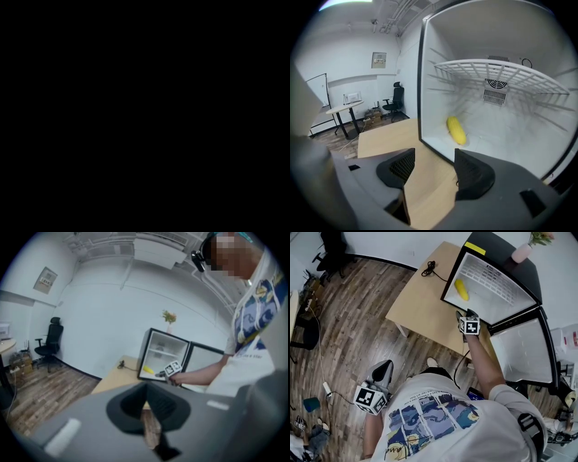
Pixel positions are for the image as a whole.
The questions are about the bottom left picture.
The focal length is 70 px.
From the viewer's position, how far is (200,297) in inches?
51.47

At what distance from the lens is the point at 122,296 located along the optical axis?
116.0 cm

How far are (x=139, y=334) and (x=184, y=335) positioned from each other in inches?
36.71

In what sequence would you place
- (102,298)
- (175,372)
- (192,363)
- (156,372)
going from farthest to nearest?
1. (102,298)
2. (156,372)
3. (192,363)
4. (175,372)

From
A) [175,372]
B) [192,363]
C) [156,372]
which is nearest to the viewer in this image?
[175,372]

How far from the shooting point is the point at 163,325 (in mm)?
1289

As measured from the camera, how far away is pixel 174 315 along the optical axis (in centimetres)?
69.5

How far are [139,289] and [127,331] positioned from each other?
915mm

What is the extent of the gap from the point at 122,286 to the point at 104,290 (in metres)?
0.39

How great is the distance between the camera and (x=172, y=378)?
38.4 cm

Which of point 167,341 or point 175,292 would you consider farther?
point 175,292

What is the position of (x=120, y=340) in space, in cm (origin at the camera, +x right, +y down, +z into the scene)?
(-43.9, -11.7, 126.0)

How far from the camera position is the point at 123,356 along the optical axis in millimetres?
1173

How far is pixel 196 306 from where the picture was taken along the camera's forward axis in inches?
51.75

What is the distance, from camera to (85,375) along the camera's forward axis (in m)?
1.27

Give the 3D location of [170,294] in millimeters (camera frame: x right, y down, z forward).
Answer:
(559, -1129, 1234)

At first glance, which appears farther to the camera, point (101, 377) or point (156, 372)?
point (101, 377)

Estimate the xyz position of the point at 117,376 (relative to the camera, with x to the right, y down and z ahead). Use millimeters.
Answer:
(-231, 261, 564)

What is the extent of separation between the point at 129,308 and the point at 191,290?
5.415 ft

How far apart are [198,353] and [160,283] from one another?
5.267 ft

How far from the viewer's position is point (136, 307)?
3.976ft

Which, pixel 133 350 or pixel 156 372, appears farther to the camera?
pixel 133 350

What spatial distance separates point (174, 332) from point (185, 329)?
0.911 ft
